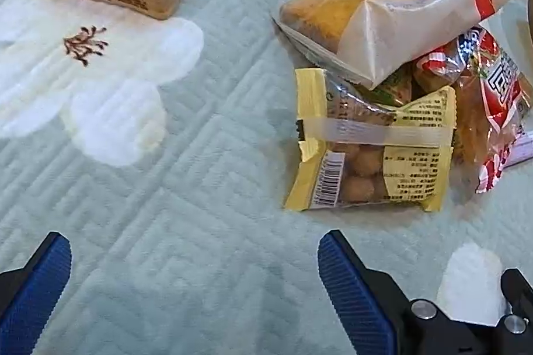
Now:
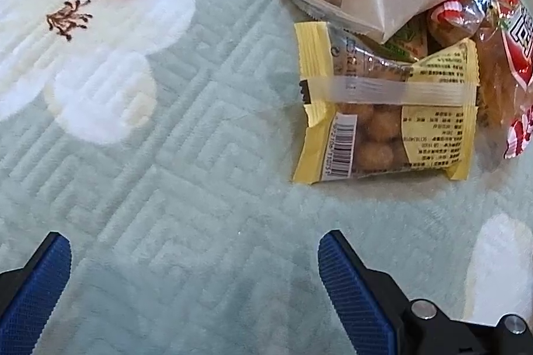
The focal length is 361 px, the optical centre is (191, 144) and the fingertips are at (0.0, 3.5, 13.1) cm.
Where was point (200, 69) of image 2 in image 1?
[206, 102]
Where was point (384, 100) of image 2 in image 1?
[370, 141]
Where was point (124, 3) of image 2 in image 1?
[138, 33]
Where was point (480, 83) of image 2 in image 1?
[457, 126]
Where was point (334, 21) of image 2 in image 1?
[330, 67]
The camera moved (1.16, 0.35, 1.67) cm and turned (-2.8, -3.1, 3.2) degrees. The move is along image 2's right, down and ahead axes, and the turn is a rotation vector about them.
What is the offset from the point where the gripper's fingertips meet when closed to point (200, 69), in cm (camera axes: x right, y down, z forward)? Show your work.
In image 1: (206, 102)
Lens distortion: small
With the camera's turn undone = (206, 102) rotated by (2.8, 3.1, -3.2) degrees = (223, 82)
Parallax in x = 223 - 200 = 23 px
Pixels from centre = 223 - 191 = 32 px
Depth = (focal length · move right - pixels from centre · move ahead) / parallax = (361 · 1.16 - 32 · 1.67) / 23 = (418.76 - 53.44) / 23 = 365.32 / 23 = 15.9 cm
Right of the camera = (x - centre x) · depth / focal length = (200 - 191) · 15.9 / 361 = 0.4 cm
Down from the camera = (y - centre y) · depth / focal length = (69 - 144) · 15.9 / 361 = -3.3 cm
Offset = (right, down, depth) - fingertips = (0.4, -3.3, 15.9) - (0.0, 3.5, 13.1) = (0.4, -6.8, 2.8) cm
Between the fingers? no
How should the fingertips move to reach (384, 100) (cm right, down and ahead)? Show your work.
In image 1: (370, 141)
Lens distortion: too large to triangulate
Estimated depth ≈ 12.2 cm
Right of the camera ≈ 7.3 cm
Down from the camera ≈ -1.7 cm
Offset = (right, down, depth) - fingertips = (7.3, -1.7, 12.2) - (0.0, 3.5, 13.1) = (7.3, -5.2, -0.9) cm
Between the fingers? no
